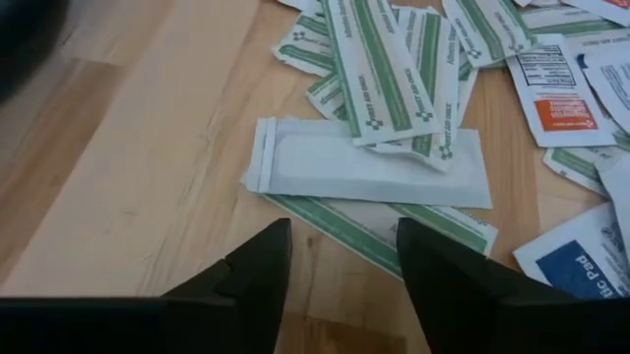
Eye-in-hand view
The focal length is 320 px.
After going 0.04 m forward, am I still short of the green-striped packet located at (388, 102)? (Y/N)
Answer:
N
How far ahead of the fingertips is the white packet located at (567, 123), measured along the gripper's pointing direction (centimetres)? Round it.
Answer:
Something like 2 cm.
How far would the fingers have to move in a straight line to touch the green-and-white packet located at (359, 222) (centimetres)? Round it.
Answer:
Distance is 1 cm.
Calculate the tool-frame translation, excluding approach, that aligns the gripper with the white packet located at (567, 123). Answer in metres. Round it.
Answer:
The gripper should go 0.08 m right and 0.04 m up.
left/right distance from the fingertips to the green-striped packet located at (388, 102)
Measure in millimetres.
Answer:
15 mm right, approximately.
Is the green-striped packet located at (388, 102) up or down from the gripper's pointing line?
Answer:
Move up.
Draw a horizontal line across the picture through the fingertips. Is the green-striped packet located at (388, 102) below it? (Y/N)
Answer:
N.
